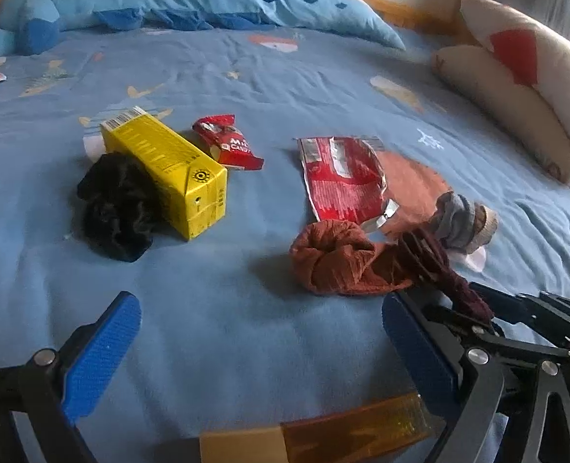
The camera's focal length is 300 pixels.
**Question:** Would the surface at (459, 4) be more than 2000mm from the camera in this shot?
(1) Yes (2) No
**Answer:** 2

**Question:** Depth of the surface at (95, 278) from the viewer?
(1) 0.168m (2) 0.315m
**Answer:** 1

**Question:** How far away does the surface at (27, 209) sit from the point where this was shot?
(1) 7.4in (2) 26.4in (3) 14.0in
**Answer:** 1

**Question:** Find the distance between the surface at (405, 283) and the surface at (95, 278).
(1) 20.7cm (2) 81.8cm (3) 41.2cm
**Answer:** 1

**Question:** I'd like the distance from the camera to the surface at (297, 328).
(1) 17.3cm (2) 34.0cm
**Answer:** 1

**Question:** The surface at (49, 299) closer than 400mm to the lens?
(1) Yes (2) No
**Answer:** 1

